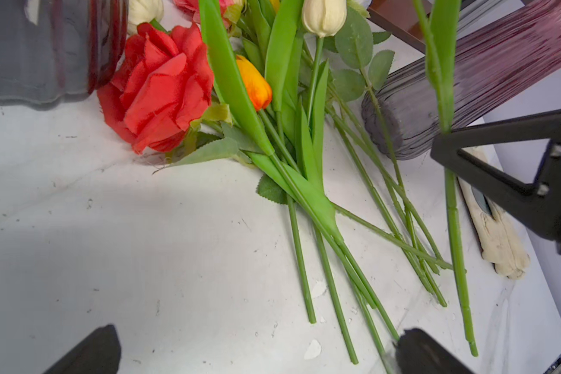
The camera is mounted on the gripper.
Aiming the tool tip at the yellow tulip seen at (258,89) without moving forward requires zero centimetres left and five centimetres up.
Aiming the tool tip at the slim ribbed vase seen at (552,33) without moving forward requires twenty-four centimetres right and eight centimetres up.
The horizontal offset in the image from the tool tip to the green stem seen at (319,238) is five centimetres right.
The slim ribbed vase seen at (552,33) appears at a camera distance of twenty-four centimetres.
